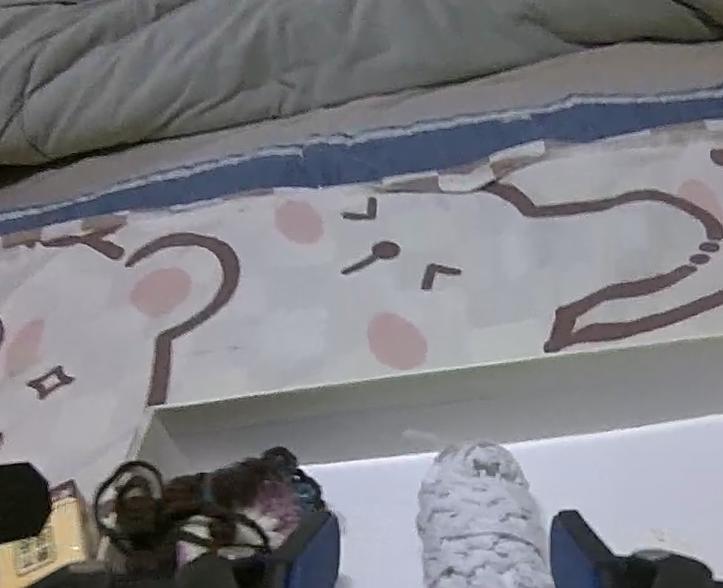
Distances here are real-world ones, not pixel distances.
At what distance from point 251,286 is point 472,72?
0.329 metres

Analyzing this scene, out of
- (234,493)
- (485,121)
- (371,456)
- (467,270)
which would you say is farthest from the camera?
(485,121)

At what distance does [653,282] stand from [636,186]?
8.8 cm

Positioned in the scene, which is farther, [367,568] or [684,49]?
[684,49]

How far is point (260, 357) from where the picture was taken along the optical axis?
15.13 inches

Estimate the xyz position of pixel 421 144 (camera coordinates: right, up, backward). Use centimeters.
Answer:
(4.5, 11.7, -53.0)

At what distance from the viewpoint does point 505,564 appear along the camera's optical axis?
8.56 inches

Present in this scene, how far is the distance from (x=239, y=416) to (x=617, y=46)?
53.4 centimetres

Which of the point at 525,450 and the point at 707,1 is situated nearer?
the point at 525,450

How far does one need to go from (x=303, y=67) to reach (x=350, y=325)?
0.343m

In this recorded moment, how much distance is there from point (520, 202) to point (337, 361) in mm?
161

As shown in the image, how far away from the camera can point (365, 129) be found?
1.910ft

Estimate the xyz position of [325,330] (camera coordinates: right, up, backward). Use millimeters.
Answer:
(-20, -21, -391)

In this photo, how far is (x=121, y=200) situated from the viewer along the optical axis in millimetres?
544

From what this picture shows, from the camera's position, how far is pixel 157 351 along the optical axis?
40.2cm

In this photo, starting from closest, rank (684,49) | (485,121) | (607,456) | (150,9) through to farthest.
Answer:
1. (607,456)
2. (485,121)
3. (684,49)
4. (150,9)

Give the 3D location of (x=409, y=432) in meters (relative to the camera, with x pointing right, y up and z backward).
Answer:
(0.021, -0.061, -0.299)

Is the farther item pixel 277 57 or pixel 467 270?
pixel 277 57

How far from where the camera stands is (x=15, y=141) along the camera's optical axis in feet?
2.146

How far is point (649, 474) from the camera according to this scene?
270mm

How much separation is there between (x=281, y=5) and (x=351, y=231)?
0.315 meters

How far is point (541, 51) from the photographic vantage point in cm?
62.0

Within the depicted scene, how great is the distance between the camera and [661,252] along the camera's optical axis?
0.377 m
